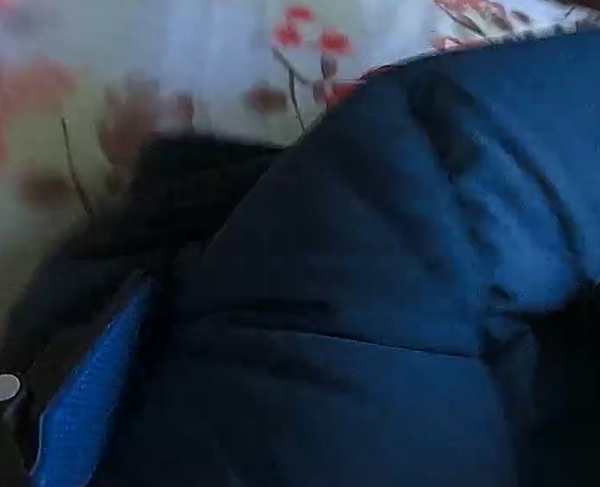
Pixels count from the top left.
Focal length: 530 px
Question: Estimate depth: the surface at (72, 416).
1) 8 centimeters
2) 4 centimeters
Answer: 1)

Question: Please tell me the depth of the surface at (575, 310) as seen from the camera.
1) 11 centimeters
2) 6 centimeters
Answer: 1)

Question: Find the distance between the surface at (10, 160) and the camera.
1) 10 centimeters
2) 17 centimeters
3) 30 centimeters
4) 54 centimeters
Answer: 2)

Question: Depth to the surface at (258, 461), please.
1) 12 centimeters
2) 8 centimeters
Answer: 2)

Question: how far away is the surface at (46, 188) from the camera in this shot
1) 8 centimeters
2) 17 centimeters
Answer: 2)

